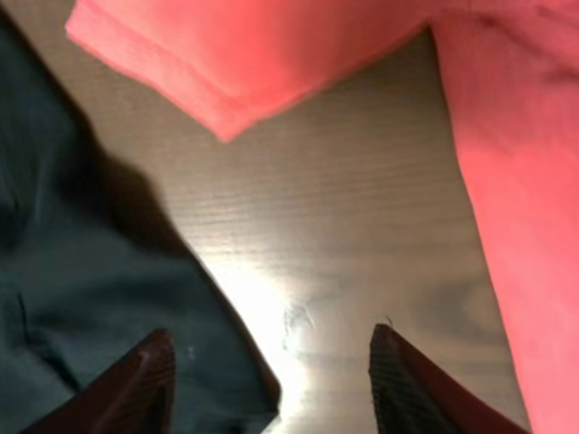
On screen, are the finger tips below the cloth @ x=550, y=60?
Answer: Yes.
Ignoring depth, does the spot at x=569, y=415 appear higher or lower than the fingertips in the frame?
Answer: In the frame, the spot at x=569, y=415 appears lower than the fingertips.
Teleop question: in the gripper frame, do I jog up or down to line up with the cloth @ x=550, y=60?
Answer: It's up.
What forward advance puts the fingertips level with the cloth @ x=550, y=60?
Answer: It's 5.2 inches.
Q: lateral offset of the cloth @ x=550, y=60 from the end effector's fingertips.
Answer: Something like 5.3 inches to the right.
